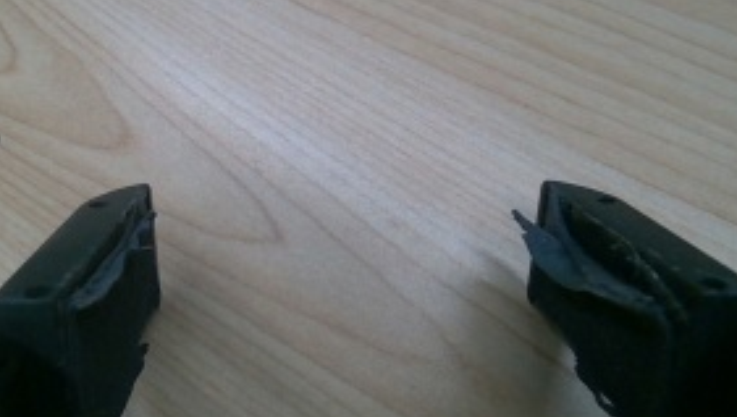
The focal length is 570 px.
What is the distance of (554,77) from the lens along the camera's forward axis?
13.7cm

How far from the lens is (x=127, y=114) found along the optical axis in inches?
4.71

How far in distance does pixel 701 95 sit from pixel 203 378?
0.125m

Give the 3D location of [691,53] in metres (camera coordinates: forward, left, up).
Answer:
(0.145, -0.077, 0.037)

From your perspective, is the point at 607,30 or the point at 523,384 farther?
the point at 607,30

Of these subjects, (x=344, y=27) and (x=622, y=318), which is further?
(x=344, y=27)

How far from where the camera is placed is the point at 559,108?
0.132m

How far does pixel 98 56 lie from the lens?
12.6 centimetres

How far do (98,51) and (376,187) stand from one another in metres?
0.073

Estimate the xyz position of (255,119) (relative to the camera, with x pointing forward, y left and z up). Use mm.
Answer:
(122, 25, 20)

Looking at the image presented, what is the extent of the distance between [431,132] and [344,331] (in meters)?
0.048

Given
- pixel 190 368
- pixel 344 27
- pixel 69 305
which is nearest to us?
pixel 69 305

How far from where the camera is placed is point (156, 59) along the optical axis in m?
0.127

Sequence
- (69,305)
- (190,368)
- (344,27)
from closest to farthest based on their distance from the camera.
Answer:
1. (69,305)
2. (190,368)
3. (344,27)

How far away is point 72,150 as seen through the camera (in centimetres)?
11.4

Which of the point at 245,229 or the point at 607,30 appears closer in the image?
the point at 245,229

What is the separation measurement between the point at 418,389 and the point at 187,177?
6.0cm

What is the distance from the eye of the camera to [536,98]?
0.438ft

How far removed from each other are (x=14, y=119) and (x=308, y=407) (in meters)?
0.088

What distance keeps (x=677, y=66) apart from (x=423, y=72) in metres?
0.061

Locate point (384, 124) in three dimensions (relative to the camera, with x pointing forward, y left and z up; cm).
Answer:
(12.5, -0.3, 1.8)

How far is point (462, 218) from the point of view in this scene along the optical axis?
0.117m

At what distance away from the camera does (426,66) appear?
134 mm
